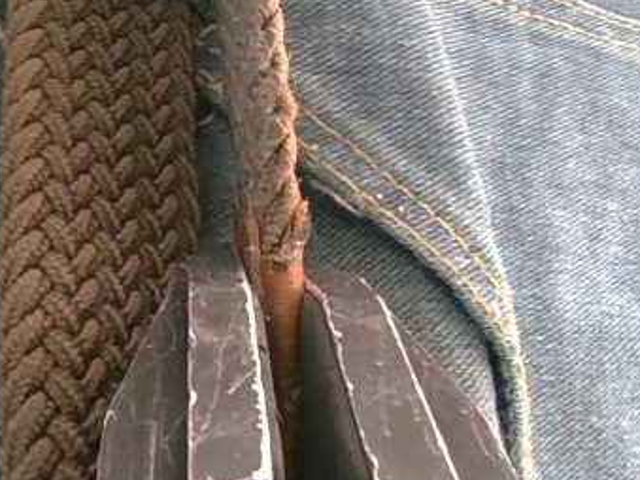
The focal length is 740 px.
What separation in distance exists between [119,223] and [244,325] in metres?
0.027

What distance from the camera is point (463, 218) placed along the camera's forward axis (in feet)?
0.399

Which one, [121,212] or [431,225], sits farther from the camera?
[431,225]

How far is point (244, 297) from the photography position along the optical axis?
0.077 m

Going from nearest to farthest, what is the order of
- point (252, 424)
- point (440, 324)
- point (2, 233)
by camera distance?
point (252, 424)
point (2, 233)
point (440, 324)

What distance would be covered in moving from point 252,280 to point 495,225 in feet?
0.236

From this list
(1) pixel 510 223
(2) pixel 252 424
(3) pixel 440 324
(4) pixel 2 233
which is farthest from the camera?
(1) pixel 510 223

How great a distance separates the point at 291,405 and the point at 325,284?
0.013 m

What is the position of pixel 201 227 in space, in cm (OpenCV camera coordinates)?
(-1.7, -0.2, 10.4)

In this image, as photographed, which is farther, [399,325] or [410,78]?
[410,78]

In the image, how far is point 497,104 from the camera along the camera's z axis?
0.150 m

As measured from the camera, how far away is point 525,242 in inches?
5.78

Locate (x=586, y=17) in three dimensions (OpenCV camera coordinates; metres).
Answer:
(0.059, -0.050, 0.174)

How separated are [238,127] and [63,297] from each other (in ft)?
0.095

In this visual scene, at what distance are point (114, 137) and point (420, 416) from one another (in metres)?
0.052

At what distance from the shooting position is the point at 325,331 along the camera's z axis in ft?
0.244

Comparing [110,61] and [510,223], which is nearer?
[110,61]

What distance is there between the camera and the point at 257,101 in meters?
0.086

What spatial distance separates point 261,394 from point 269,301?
1.9 centimetres

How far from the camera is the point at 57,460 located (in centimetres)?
7.8

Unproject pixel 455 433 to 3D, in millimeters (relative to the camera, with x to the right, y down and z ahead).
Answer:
(11, 16, 67)

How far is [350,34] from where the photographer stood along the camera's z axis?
0.396 ft

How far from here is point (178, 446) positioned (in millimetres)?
60
